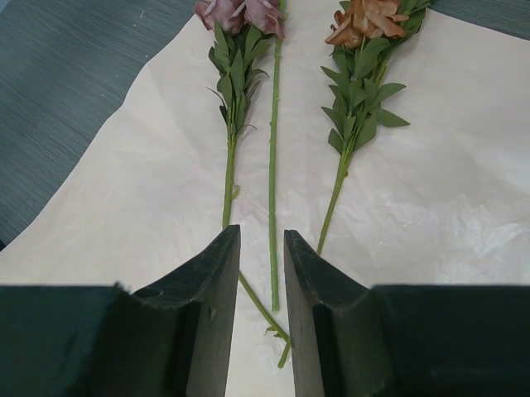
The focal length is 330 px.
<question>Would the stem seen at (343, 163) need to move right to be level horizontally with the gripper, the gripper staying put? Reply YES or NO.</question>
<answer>NO</answer>
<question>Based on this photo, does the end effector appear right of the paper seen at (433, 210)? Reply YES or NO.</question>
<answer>NO</answer>
